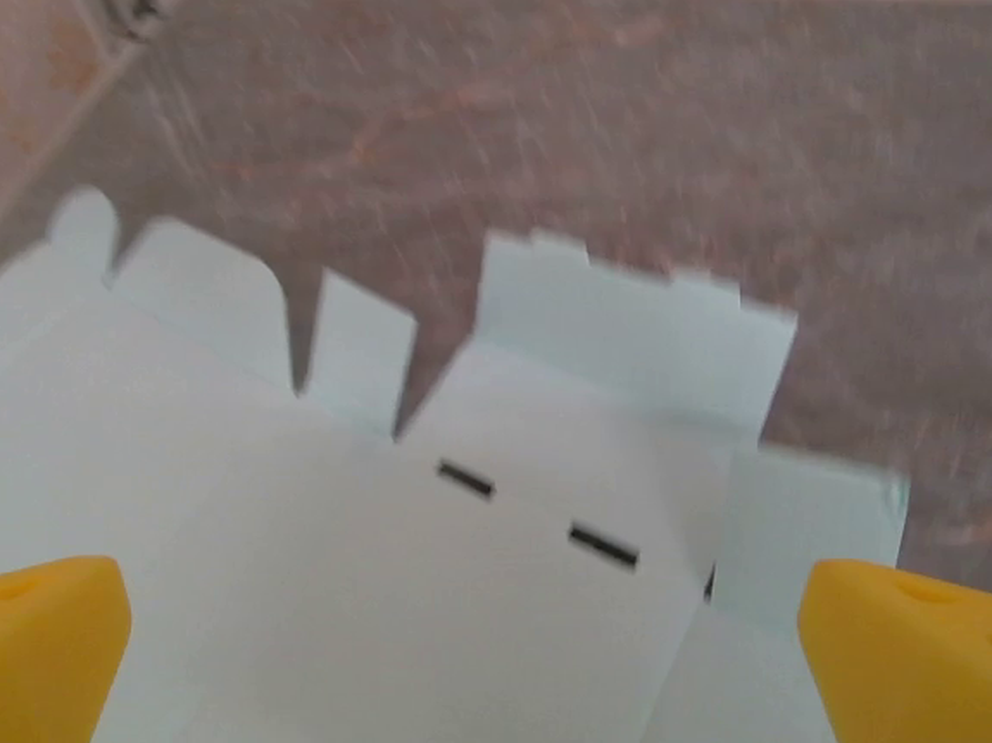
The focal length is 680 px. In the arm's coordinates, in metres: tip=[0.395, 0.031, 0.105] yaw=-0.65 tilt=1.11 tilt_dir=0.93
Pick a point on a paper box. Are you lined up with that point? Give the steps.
Paper box: at (342, 528)
Going straight down, the gripper lands at: (475, 716)
Offset right in the picture ≈ -0.040 m
Offset up in the picture ≈ 0.050 m
Picture right, in the arm's axes = (cos(yaw), sin(yaw)) = (cos(-0.65), sin(-0.65)) = (0.796, -0.605)
Picture up, in the arm's axes = (-sin(yaw), cos(yaw)) = (0.605, 0.796)
Move = offset right * picture right + offset up * picture up = -0.040 * (0.796, -0.605) + 0.050 * (0.605, 0.796) = (-0.002, 0.064) m
Target = tip + move = (0.395, 0.031) + (-0.002, 0.064) = (0.393, 0.095) m
Distance to move = sqrt((-0.002)^2 + 0.064^2) = 0.064 m
Lined up (within 0.02 m)? 0.064 >= 0.02, so no
